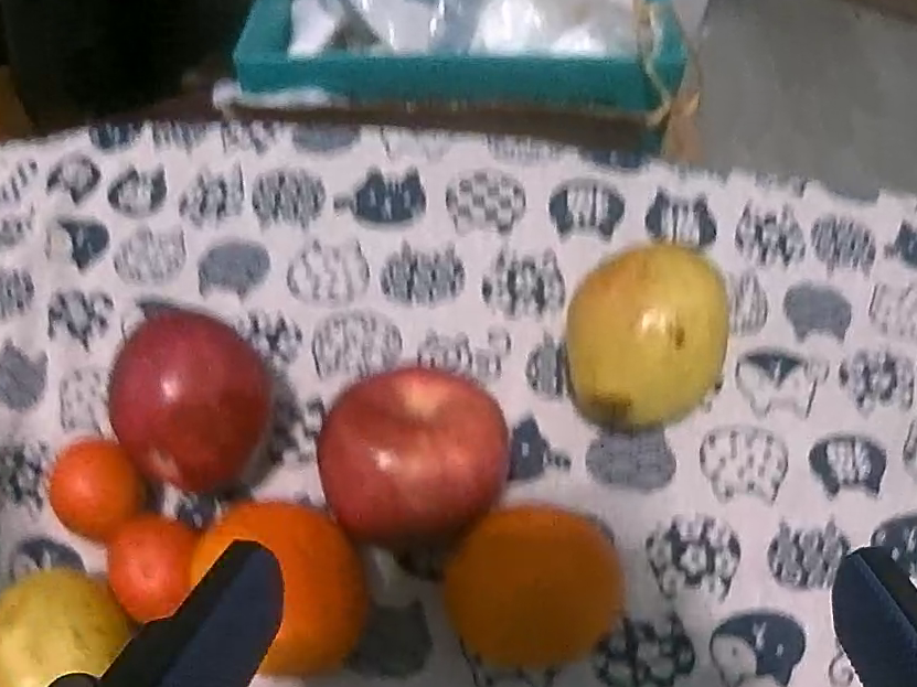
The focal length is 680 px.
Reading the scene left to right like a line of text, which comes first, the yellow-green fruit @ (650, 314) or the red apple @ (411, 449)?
the red apple
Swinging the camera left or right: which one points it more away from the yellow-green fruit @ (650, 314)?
left
